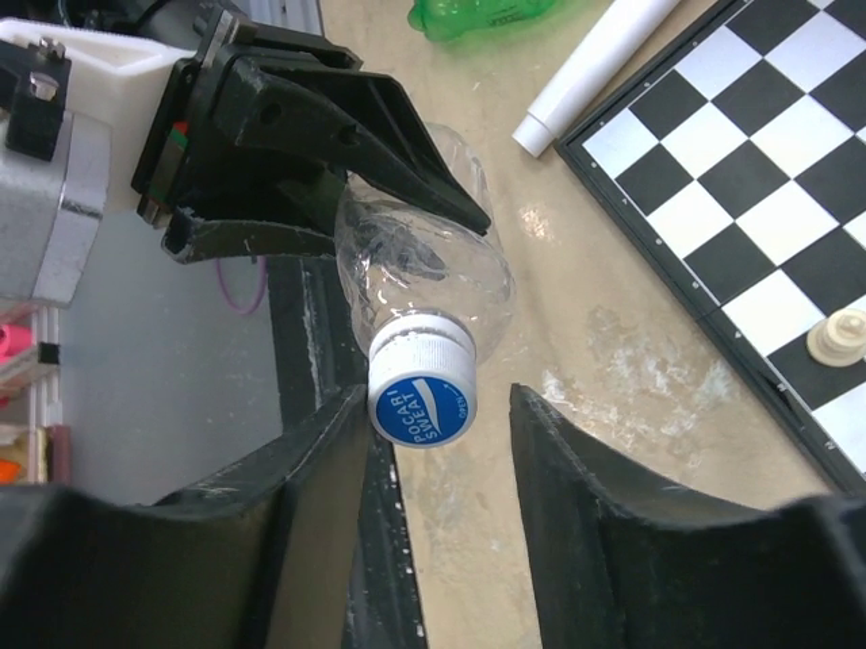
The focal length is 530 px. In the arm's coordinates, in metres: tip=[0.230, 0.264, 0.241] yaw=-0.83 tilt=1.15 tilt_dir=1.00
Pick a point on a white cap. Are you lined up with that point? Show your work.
White cap: pixel (422, 399)
Spot straight below the gripper: (438, 396)
Error right in the picture: about 0.002 m
Error up in the picture: about -0.002 m
Picture right, in the arm's axes = (cos(yaw), sin(yaw)) = (cos(-0.83), sin(-0.83)) = (0.675, -0.738)
Picture up, in the arm's axes = (-sin(yaw), cos(yaw)) = (0.738, 0.675)
Move = error right * picture right + error up * picture up = 0.002 * (0.675, -0.738) + (-0.002) * (0.738, 0.675) = (0.000, -0.003) m
Target = tip + move = (0.230, 0.264) + (0.000, -0.003) = (0.230, 0.261) m
Distance to move = sqrt(0.000^2 + (-0.003)^2) = 0.003 m
Lined up (within 0.02 m)? 0.003 < 0.02, so yes
